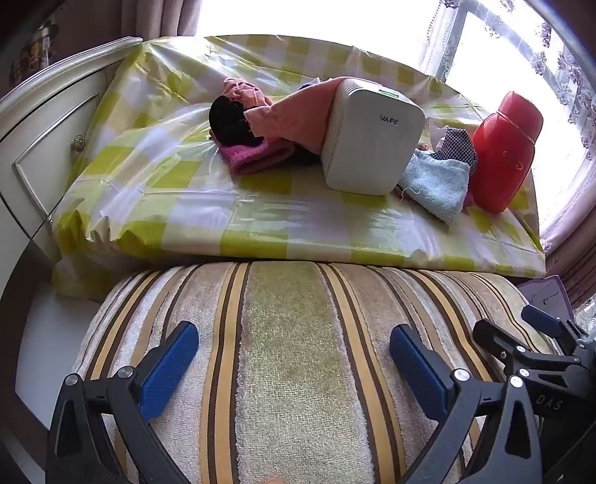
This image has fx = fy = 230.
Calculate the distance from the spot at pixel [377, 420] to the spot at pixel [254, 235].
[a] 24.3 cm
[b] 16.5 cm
[b] 16.5 cm
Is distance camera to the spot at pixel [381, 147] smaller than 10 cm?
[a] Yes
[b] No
[b] No
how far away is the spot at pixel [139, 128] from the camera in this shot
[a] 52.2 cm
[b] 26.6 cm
[b] 26.6 cm
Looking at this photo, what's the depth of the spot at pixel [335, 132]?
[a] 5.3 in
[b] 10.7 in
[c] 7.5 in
[c] 7.5 in
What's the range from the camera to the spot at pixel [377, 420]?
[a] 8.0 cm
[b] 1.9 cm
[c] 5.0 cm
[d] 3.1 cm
[a] 8.0 cm
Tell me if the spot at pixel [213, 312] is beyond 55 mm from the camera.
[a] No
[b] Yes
[b] Yes
